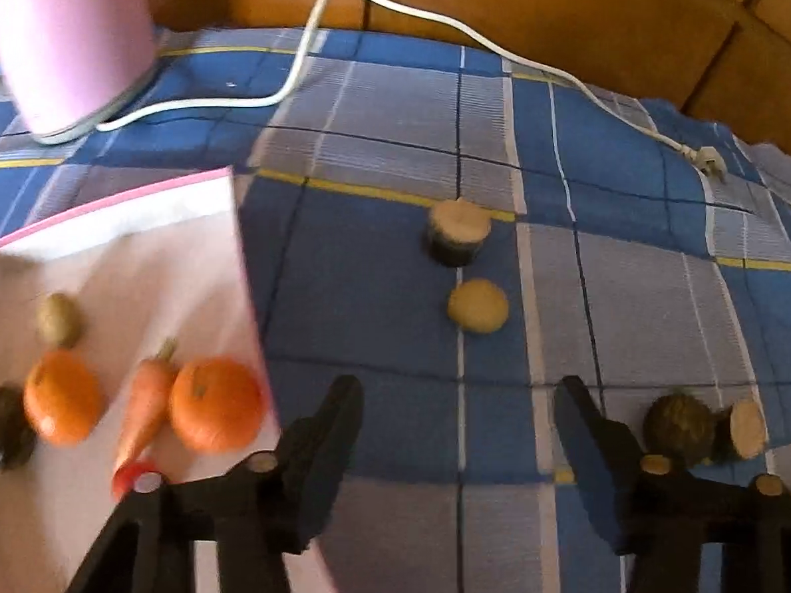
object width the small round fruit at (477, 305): 30 mm.
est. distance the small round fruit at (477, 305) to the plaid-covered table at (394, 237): 66 mm.
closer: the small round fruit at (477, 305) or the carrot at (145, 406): The carrot.
